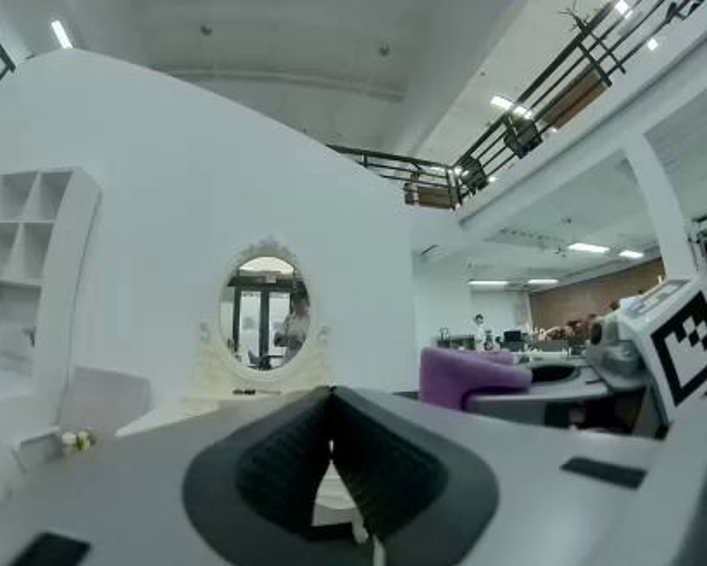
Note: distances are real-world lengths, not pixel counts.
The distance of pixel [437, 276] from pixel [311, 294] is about 4.15 m.
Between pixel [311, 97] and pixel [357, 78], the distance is 0.94 m.
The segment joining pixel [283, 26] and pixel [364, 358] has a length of 4.53 m.
